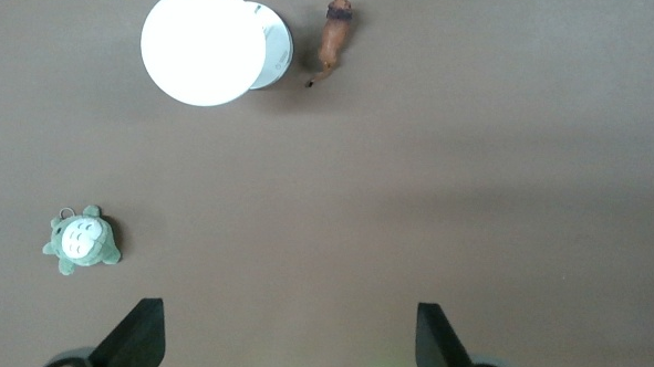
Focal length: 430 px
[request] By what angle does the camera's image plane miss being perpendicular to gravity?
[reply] 14 deg
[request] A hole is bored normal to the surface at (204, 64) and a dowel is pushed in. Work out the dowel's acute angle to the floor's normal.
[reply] 13 deg
